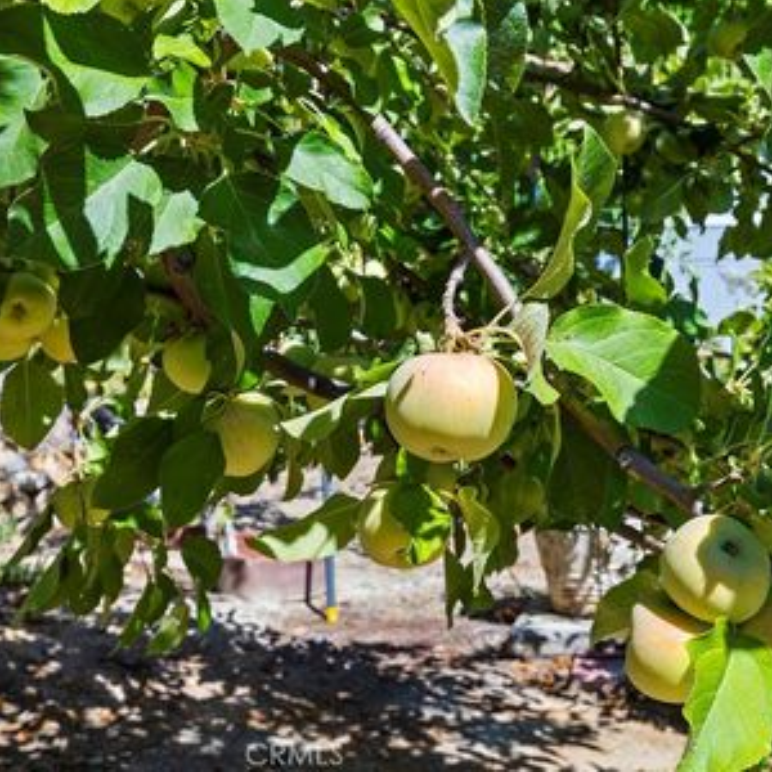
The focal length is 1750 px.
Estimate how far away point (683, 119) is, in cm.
181.5
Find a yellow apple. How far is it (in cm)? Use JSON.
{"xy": [451, 407], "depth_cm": 98.8}
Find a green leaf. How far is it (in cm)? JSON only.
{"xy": [577, 212], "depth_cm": 97.1}
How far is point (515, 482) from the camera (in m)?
1.232
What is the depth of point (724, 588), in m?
0.967
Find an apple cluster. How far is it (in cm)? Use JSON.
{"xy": [739, 598], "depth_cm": 97.0}
